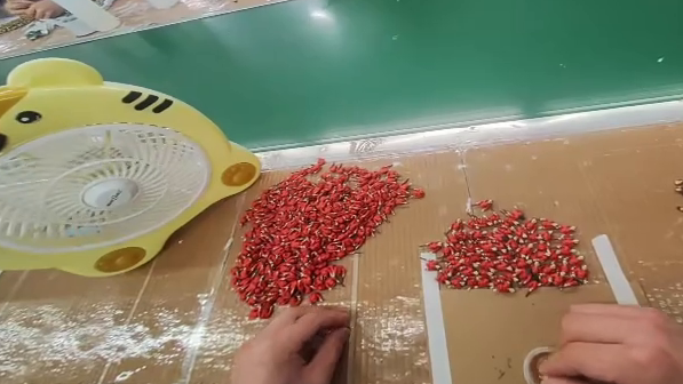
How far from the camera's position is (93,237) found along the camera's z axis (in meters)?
0.456

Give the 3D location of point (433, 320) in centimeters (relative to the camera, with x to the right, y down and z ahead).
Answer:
(8.8, 15.0, 37.5)

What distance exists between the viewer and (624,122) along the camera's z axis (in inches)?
14.60

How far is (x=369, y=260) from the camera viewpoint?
0.425 m

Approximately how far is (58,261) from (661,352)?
21.01 inches

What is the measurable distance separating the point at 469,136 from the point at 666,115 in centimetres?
23.8

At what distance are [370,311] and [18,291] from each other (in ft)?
1.591

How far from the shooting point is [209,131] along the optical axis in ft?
1.415

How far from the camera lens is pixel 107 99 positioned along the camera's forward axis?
0.348 m

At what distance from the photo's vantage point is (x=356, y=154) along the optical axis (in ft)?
1.618

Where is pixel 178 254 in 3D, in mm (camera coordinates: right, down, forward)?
(-195, 92, 535)

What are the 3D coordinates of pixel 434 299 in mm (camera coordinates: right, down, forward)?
(91, 130, 380)

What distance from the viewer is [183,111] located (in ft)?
1.306

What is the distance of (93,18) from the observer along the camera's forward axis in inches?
40.27

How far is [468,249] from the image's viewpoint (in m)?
0.378
